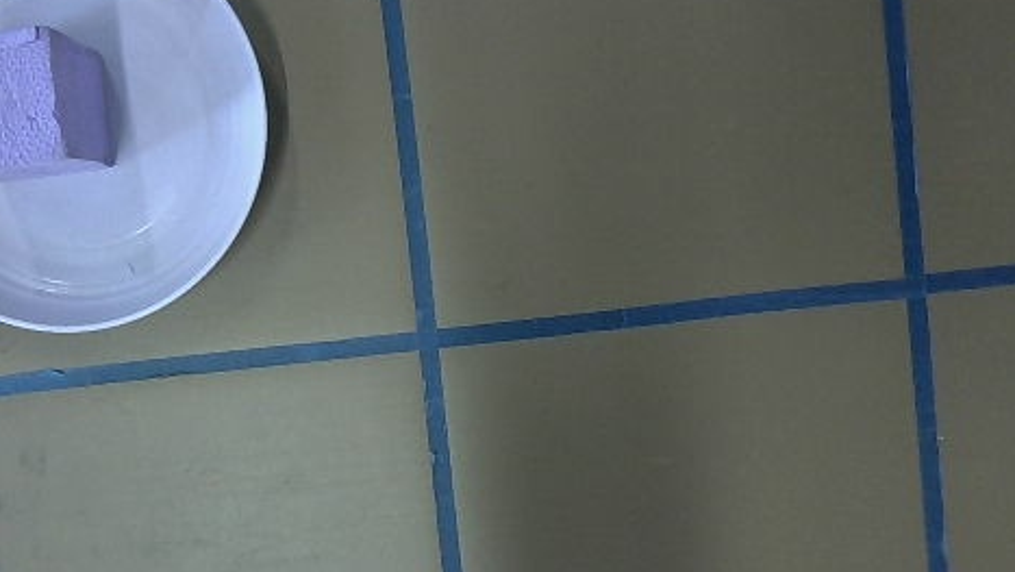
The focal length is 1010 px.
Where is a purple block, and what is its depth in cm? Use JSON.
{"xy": [20, 94], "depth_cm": 44.2}
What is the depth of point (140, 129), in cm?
50.4
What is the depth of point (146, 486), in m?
0.517
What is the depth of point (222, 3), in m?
0.478
